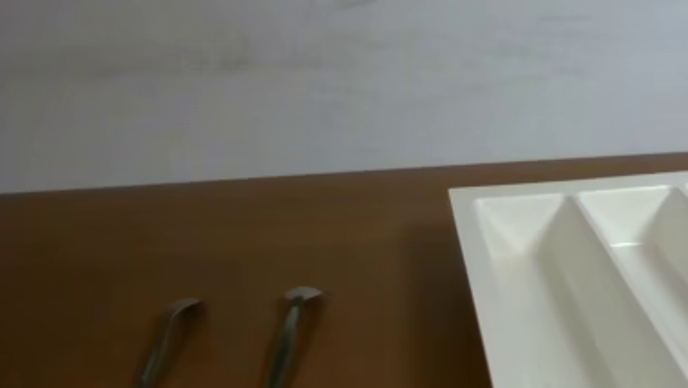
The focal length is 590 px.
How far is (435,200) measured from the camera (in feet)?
1.843

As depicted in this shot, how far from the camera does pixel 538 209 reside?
0.432 metres

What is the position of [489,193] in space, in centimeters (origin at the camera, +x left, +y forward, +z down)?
(-11.2, 44.1, -0.1)

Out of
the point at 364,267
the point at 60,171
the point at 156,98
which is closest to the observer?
the point at 364,267

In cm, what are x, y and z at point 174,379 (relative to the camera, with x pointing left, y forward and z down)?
(10.5, 37.8, 11.7)

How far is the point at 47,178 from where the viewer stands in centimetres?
66.8

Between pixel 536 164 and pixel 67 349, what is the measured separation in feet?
1.490

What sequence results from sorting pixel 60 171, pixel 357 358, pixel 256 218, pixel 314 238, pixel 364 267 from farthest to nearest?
pixel 60 171
pixel 256 218
pixel 314 238
pixel 364 267
pixel 357 358

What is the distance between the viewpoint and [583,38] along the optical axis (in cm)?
55.7

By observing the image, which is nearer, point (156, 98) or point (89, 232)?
point (89, 232)

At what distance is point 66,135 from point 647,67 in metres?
0.592

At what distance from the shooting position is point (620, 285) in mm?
334

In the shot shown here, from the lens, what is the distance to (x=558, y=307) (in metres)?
0.399

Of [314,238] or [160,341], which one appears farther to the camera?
[314,238]

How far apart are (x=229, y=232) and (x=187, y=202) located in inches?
3.66

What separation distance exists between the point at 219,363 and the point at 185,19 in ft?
1.127

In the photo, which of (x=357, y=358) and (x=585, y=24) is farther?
(x=585, y=24)

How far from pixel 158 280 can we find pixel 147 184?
0.654 ft

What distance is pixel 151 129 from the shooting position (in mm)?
635

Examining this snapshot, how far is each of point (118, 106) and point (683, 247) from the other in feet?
1.763

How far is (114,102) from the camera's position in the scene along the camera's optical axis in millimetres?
626

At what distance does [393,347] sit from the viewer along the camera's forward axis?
14.94 inches

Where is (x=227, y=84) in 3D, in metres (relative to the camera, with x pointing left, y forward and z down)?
(0.112, 0.609, -0.107)
